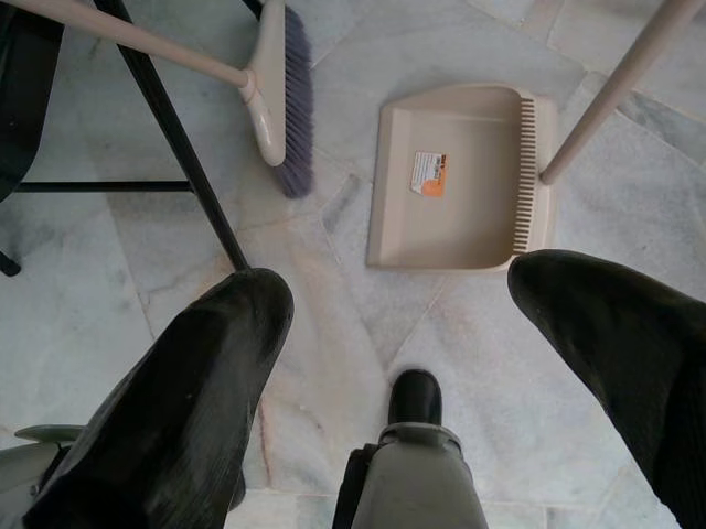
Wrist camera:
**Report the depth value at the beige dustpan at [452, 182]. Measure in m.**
0.645 meters

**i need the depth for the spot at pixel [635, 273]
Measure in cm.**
7.8 centimeters

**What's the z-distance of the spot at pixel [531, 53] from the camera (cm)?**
66.2 centimeters

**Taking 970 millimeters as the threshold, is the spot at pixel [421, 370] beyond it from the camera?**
no

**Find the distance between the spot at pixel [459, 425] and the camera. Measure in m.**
0.627 meters

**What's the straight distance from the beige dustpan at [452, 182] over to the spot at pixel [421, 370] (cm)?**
27.5 centimeters

